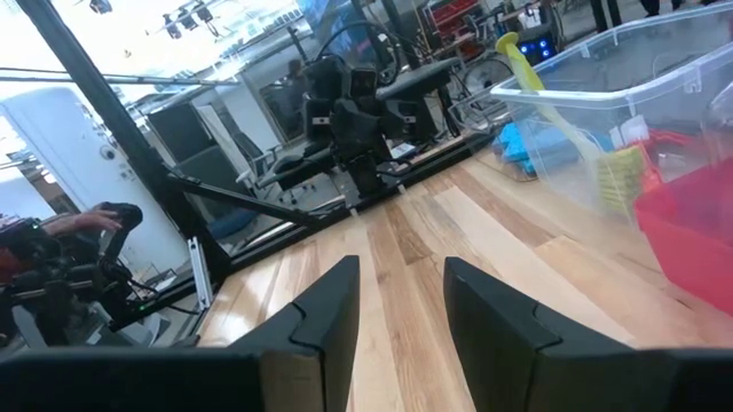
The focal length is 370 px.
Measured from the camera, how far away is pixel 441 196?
0.59m

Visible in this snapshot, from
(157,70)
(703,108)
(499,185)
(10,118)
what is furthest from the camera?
(157,70)

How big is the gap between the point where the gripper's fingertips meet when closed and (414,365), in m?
0.26

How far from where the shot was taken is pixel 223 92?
165.01 inches

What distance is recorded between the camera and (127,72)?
395.5 cm

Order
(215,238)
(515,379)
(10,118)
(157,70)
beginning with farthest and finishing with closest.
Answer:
(157,70)
(10,118)
(215,238)
(515,379)

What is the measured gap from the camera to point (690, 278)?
0.26 meters

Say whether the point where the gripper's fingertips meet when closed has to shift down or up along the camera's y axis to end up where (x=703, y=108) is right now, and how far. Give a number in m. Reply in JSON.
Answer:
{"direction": "up", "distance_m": 0.091}

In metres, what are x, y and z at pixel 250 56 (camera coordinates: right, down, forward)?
(-1.328, -1.719, 4.190)

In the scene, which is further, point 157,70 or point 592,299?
point 157,70

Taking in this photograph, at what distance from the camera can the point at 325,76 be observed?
0.57 m

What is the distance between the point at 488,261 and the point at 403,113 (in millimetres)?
299

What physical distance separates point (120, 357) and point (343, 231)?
608 millimetres

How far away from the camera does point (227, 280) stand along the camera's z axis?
2.254 feet

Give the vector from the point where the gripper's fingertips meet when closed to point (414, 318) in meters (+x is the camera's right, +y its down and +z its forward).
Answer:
(0.039, 0.098, 0.276)

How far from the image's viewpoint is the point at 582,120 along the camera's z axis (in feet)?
1.04

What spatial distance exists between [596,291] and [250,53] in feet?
14.90

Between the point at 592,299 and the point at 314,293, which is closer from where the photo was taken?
the point at 314,293

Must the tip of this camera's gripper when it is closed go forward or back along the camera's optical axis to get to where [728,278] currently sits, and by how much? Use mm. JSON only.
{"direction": "forward", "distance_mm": 121}

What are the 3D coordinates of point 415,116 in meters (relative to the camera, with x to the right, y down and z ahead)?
(0.084, -0.158, 0.638)

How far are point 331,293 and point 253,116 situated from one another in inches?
177.66

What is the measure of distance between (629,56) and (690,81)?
0.23 meters

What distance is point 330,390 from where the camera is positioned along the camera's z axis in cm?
6.6

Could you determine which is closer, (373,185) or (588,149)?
(588,149)

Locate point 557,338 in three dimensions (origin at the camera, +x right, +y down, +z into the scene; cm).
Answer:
(3.1, 2.1, 6.0)

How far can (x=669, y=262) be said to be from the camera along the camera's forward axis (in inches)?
10.75

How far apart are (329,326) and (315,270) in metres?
0.51
